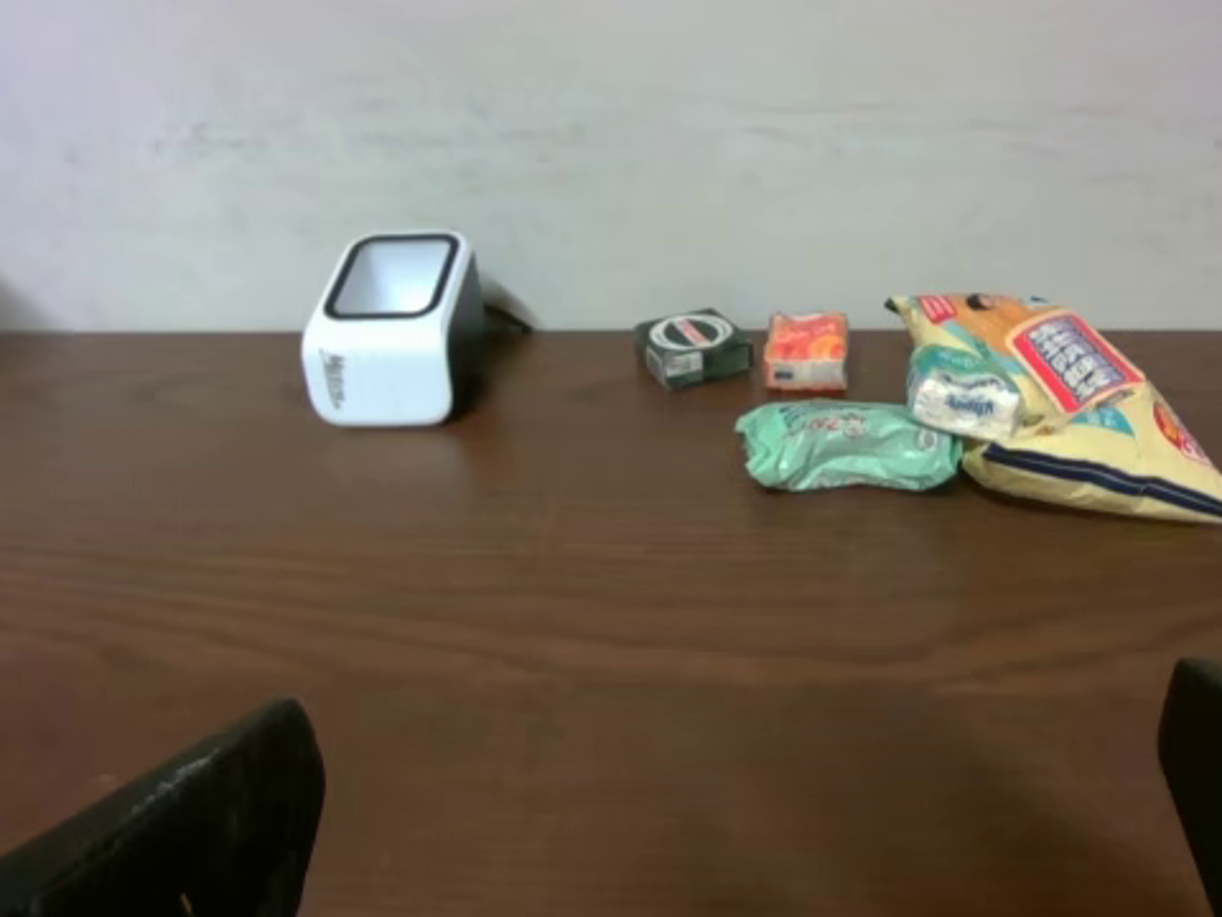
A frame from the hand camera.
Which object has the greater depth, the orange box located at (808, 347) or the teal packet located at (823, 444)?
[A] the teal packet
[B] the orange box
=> B
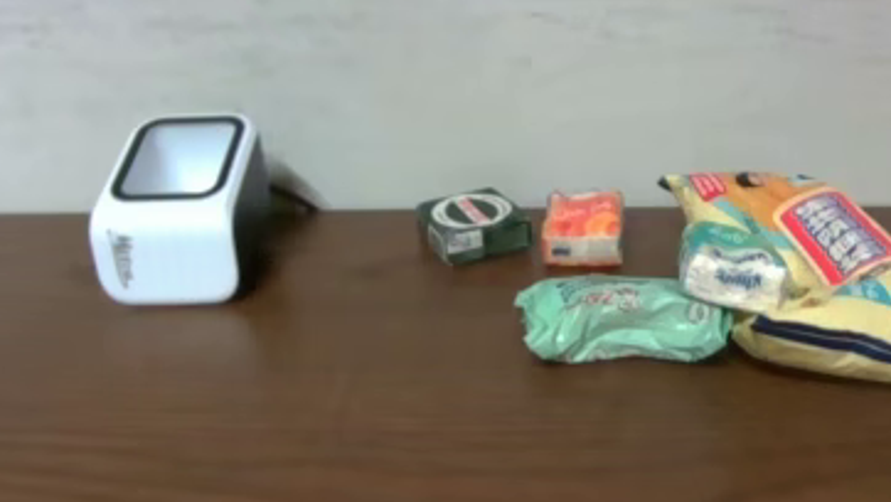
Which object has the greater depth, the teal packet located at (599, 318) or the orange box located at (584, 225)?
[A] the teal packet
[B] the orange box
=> B
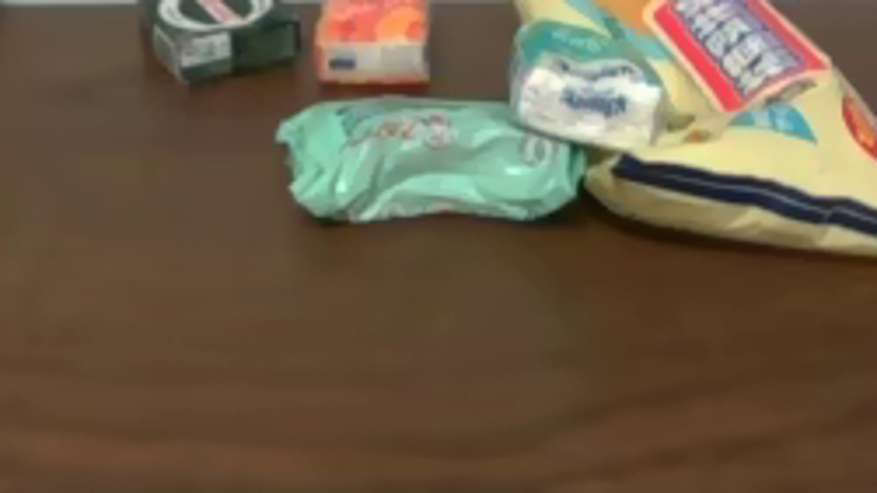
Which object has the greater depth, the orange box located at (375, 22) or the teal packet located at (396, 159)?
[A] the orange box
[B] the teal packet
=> A
